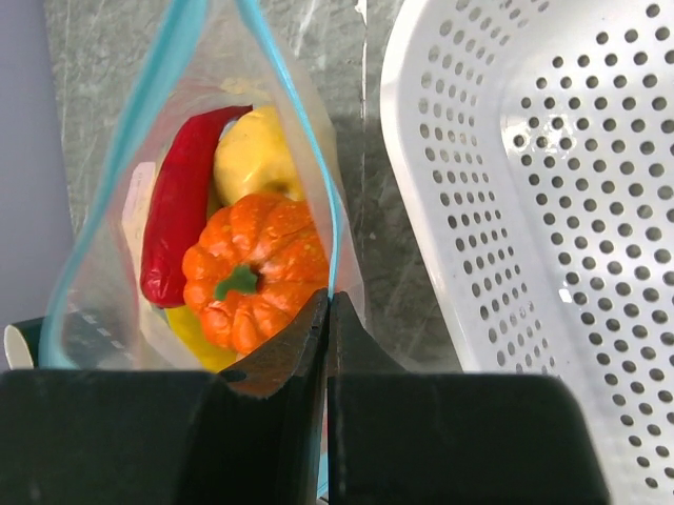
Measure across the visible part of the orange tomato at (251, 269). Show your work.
Real size: about 6.7 cm
Endpoints: (192, 310), (314, 226)
Size in pixels = sqrt((314 - 192)^2 + (310 - 226)^2) = 148 px
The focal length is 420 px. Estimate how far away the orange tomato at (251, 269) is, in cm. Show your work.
Distance = focal length * real size / size in pixels = 420 * 6.7 / 148 = 19.0 cm
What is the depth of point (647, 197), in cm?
20.5
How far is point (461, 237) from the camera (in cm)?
20.2
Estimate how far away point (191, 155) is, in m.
0.228
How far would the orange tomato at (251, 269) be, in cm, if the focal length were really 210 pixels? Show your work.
Distance = focal length * real size / size in pixels = 210 * 6.7 / 148 = 9.5 cm
